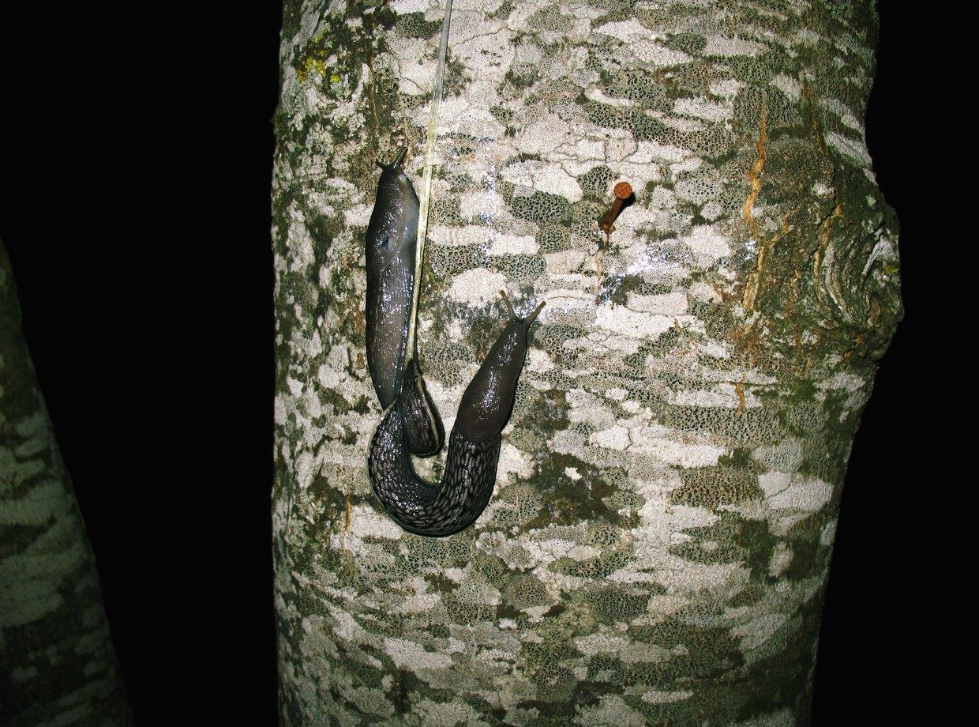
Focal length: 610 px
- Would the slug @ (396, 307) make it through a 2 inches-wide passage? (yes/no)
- Yes
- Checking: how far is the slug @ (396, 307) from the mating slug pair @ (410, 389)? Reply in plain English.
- In the real scene, the slug @ (396, 307) and the mating slug pair @ (410, 389) are separated by 1.3 inches, point to point.
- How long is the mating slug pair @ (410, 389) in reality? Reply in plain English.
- The length of the mating slug pair @ (410, 389) is about 5.8 inches.
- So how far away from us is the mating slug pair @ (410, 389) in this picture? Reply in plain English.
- The depth of the mating slug pair @ (410, 389) is 9.6 inches.
